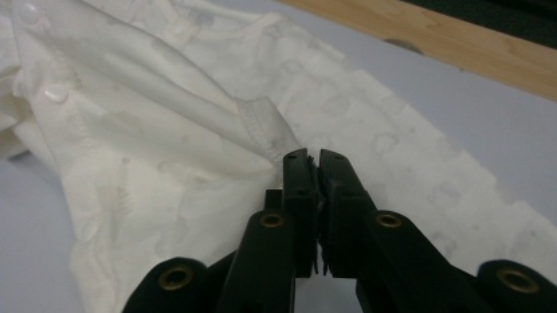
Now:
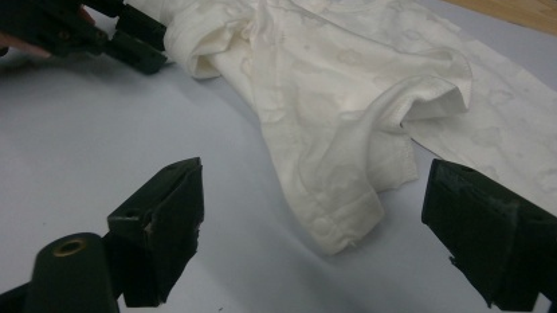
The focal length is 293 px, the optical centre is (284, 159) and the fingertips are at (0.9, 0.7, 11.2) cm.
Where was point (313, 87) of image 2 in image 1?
[148, 162]
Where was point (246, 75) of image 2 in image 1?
[52, 155]
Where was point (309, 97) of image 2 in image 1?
[142, 180]
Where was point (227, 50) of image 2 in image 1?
[22, 120]
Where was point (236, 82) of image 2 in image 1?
[49, 164]
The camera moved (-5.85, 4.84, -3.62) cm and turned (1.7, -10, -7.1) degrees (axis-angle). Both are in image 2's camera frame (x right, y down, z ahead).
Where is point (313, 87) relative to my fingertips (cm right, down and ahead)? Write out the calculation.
Same point in image 1: (148, 162)
Lens distortion: small
With the camera's turn undone = (148, 162) rotated by (-1.7, 10, 7.1) degrees = (206, 157)
Shift in x = 206 - 313 = -107 px
Pixels from centre = 206 - 284 = -78 px
Depth = (focal length * move right - pixels from centre * move ahead) / shift = (293 * (-5.85) - (-78) * (-3.62)) / (-107) = (-1714.05 - 282.36) / (-107) = -1996.41 / (-107) = 18.7 cm
Right of the camera = (x - centre x) * depth / focal length = (313 - 284) * 18.7 / 293 = 1.9 cm
Down from the camera = (y - centre y) * depth / focal length = (87 - 159) * 18.7 / 293 = -4.6 cm
Offset = (right, down, depth) - fingertips = (1.9, -4.6, 18.7) - (0.9, 0.7, 11.2) = (1.0, -5.3, 7.5) cm
Would closing now pinch that exact spot? no
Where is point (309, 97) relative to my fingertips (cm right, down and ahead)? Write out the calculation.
Same point in image 1: (142, 180)
Lens distortion: small
With the camera's turn undone = (142, 180) rotated by (-1.7, 10, 7.1) degrees = (199, 174)
Shift in x = 199 - 309 = -110 px
Pixels from centre = 199 - 284 = -85 px
Depth = (focal length * move right - pixels from centre * move ahead) / shift = (293 * (-5.85) - (-85) * (-3.62)) / (-110) = (-1714.05 - 307.7) / (-110) = -2021.75 / (-110) = 18.4 cm
Right of the camera = (x - centre x) * depth / focal length = (309 - 284) * 18.4 / 293 = 1.6 cm
Down from the camera = (y - centre y) * depth / focal length = (97 - 159) * 18.4 / 293 = -3.9 cm
Offset = (right, down, depth) - fingertips = (1.6, -3.9, 18.4) - (0.9, 0.7, 11.2) = (0.7, -4.6, 7.2) cm
Would closing now pinch that exact spot? no
